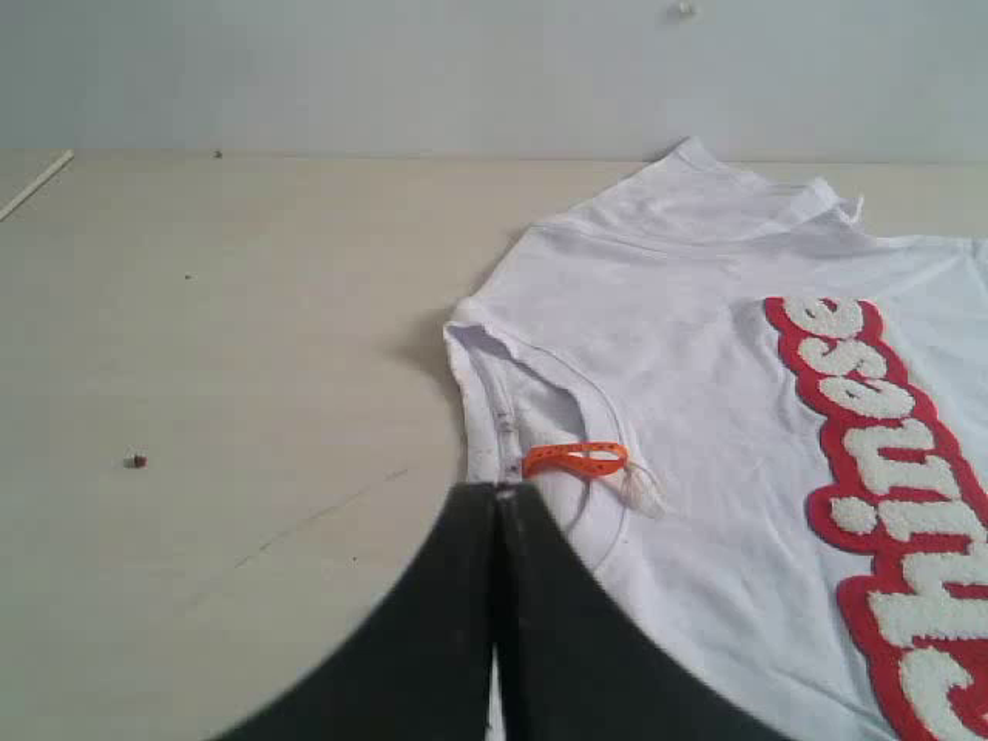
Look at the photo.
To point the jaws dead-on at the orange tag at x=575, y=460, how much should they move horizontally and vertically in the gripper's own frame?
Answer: right: 3.8 centimetres and down: 10.8 centimetres
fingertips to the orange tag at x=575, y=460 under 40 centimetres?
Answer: yes
